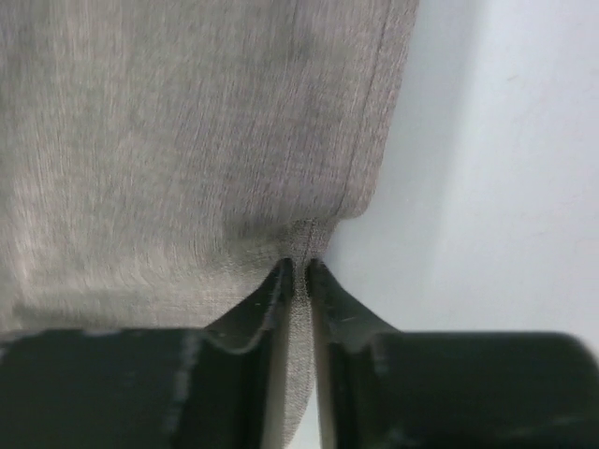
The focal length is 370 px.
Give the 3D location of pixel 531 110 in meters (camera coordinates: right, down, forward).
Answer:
(0.088, -0.043, 0.137)

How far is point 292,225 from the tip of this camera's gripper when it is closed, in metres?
0.016

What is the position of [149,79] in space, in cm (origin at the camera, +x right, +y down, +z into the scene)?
(-5.6, -5.3, 13.2)

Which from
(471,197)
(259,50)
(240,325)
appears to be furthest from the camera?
(471,197)

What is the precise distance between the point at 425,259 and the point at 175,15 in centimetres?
13.5

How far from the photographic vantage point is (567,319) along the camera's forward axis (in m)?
0.166

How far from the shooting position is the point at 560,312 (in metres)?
0.165

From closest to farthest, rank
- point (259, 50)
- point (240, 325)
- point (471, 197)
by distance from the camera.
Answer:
point (240, 325) → point (259, 50) → point (471, 197)

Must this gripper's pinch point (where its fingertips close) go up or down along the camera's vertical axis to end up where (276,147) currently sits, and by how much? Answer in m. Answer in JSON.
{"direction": "up", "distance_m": 0.046}

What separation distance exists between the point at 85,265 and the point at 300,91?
11.7 cm

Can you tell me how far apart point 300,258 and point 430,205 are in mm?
59

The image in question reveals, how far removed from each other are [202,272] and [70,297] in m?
0.063

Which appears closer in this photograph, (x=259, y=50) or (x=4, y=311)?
(x=259, y=50)

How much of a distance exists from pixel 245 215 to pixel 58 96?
82mm

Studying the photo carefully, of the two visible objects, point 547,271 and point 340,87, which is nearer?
point 340,87

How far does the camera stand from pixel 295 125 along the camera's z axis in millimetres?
135

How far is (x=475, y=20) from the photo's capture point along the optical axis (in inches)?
5.00

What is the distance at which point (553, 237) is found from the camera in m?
0.153

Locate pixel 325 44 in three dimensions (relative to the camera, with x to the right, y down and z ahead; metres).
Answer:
(0.008, -0.062, 0.126)

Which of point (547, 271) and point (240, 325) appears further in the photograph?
point (547, 271)

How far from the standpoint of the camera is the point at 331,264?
0.158m

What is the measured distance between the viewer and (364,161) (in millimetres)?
141

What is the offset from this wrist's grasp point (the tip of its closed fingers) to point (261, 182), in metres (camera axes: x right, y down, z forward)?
(-0.015, -0.033, -0.007)

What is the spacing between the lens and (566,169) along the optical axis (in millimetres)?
144

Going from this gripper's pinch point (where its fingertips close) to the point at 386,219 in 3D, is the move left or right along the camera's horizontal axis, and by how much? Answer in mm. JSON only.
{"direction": "right", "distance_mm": 36}

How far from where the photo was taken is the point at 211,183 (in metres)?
0.144

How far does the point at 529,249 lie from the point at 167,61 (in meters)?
0.165
